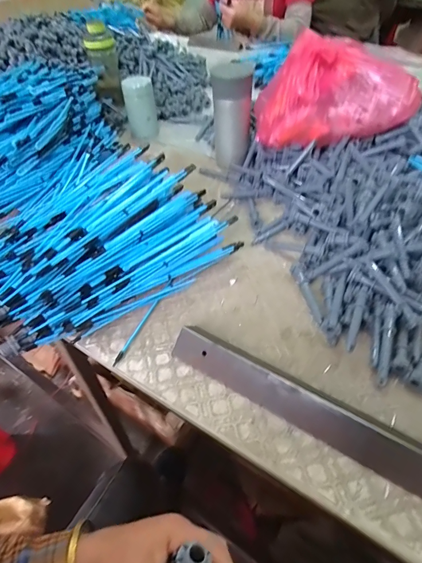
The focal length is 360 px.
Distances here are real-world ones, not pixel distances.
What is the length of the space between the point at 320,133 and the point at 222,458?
85.8 cm

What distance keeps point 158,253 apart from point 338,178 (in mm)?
301

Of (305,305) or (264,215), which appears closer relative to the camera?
(305,305)

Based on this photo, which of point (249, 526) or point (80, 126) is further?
point (249, 526)

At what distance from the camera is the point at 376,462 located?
0.32 meters

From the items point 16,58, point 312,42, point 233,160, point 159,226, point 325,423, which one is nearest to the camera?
point 325,423

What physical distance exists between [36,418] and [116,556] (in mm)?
1022

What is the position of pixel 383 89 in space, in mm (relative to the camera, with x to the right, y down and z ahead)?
(270, -300, 562)

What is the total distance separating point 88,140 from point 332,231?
0.50 m

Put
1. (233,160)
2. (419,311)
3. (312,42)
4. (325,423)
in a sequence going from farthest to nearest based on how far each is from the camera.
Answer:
1. (233,160)
2. (312,42)
3. (419,311)
4. (325,423)

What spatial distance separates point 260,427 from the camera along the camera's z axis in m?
0.35

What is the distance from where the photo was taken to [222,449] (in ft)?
3.31

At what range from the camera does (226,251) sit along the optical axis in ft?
1.64

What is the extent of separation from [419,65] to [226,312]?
110.5 cm

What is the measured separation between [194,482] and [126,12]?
1.75m

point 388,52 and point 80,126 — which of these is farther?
point 388,52

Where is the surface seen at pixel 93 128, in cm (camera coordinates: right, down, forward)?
(-23.7, -30.8, 72.3)

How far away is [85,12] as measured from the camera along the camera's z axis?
135.0cm

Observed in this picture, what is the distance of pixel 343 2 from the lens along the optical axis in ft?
5.38

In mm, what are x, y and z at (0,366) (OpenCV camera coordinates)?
(-755, 306, 1288)

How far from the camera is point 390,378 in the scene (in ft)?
1.25

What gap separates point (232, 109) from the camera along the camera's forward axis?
62.1 cm

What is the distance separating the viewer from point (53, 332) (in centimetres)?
40.5
